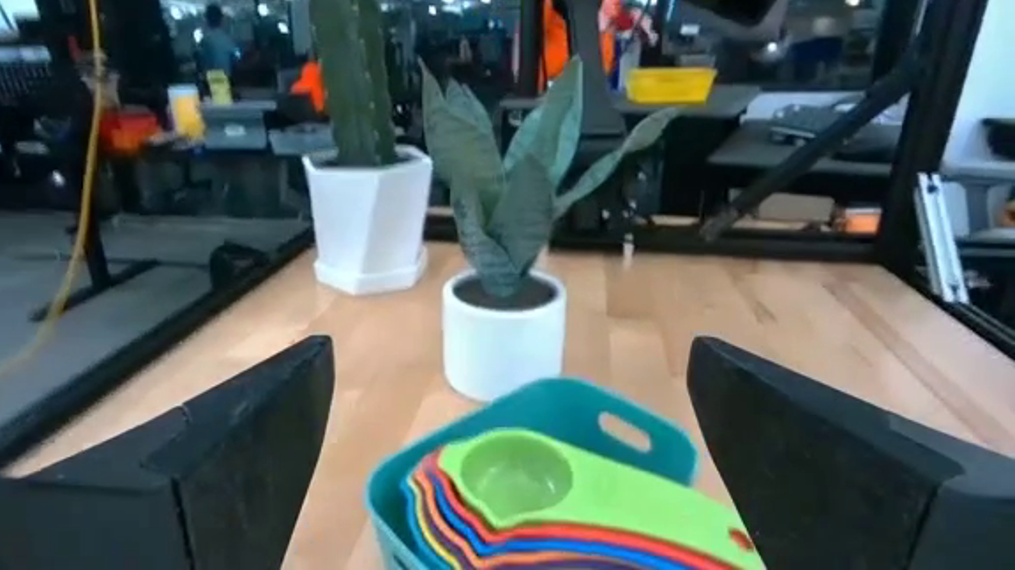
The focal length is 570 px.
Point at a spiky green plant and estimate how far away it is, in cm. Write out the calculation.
Location: (346, 16)
Opposite edges: (319, 54), (384, 46)
Apparent span = sqrt((384 - 319)**2 + (54 - 46)**2) = 65 px
Actual span ~ 6.6 cm
Depth = focal length * actual span / apparent span = 570 * 6.6 / 65 = 57.9 cm
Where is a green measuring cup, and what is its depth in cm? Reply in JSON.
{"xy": [530, 480], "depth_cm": 27.1}
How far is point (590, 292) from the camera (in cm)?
63.4
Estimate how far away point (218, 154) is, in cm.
226.5
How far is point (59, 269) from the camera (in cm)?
343.8
